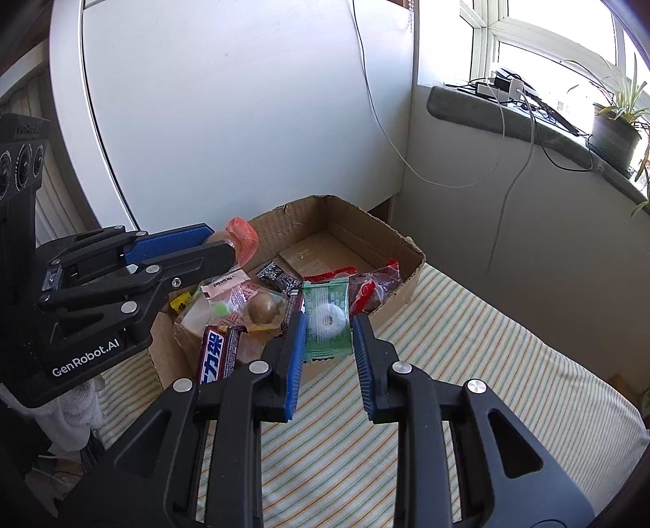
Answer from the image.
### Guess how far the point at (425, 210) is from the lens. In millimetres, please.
645mm

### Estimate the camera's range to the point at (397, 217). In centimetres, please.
73.6cm

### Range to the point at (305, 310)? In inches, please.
4.9in

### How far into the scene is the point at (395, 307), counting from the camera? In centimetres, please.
23.3cm

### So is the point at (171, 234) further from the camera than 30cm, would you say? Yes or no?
No

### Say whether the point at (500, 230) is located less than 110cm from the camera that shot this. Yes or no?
Yes

